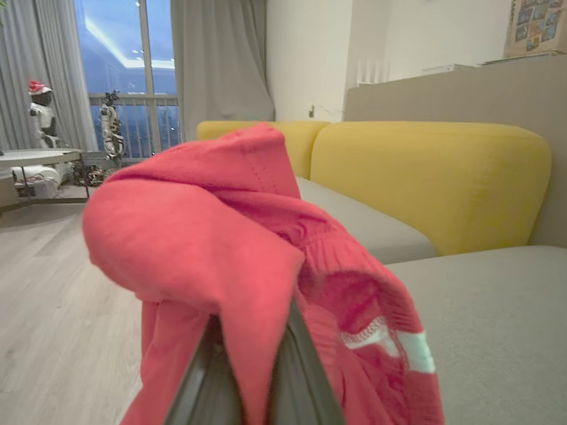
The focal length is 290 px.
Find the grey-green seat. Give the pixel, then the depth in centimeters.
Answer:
(526,324), 51.4 centimeters

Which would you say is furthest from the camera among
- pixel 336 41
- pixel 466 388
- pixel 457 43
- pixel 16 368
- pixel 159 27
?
pixel 159 27

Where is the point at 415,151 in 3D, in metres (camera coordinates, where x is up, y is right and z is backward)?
(0.207, 0.451, -1.069)

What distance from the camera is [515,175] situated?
87.3cm

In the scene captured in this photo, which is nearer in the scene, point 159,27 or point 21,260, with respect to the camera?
point 21,260

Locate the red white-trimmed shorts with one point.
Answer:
(230, 248)

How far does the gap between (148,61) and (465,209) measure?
3781 mm

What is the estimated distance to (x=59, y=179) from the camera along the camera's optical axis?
9.140 feet

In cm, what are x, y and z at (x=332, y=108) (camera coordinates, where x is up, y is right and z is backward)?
(76.1, 35.2, -221.9)

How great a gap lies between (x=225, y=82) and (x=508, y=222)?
3.229 metres

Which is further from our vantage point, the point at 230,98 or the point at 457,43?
the point at 230,98

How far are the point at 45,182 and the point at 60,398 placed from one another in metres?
2.454

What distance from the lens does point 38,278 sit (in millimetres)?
1223

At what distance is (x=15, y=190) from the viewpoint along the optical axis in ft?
6.458

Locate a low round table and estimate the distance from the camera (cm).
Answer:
(18, 159), 168.1 cm

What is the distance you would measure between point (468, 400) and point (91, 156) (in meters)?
3.539

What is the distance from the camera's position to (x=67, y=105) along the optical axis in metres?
3.035

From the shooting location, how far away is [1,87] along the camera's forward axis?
8.775 feet

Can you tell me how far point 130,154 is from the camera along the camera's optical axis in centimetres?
356.6

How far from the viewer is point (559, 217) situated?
0.924 metres
